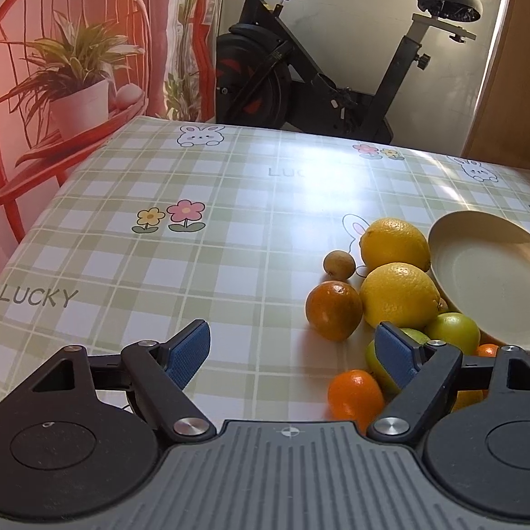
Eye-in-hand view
- In photo terms, if a rope tied to the cream plate at pixel [491, 270] is pulled rightwards, does the cream plate at pixel [491, 270] move toward the centre or away from the centre?
- away from the centre
- With the camera held level facing south, which way from centre lies the lemon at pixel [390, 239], east or west?
- west
- If I poke the lemon on its right side, will it slide toward the centre of the photo?
- yes
